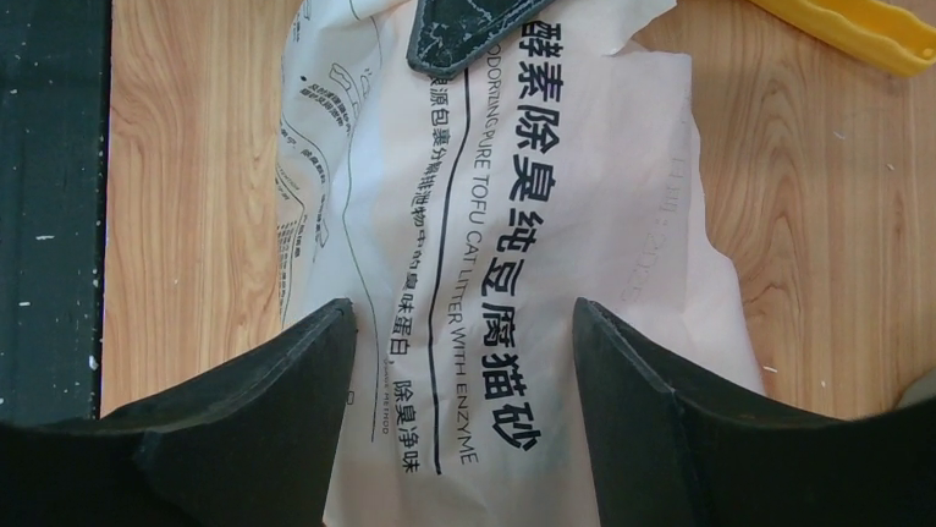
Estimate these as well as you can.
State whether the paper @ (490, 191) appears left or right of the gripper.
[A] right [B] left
A
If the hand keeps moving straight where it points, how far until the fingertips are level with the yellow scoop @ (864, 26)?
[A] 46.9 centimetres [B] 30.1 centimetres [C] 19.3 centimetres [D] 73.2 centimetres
C
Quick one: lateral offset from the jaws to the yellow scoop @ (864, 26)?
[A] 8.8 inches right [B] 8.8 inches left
A
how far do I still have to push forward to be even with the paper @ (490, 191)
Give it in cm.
0.9 centimetres
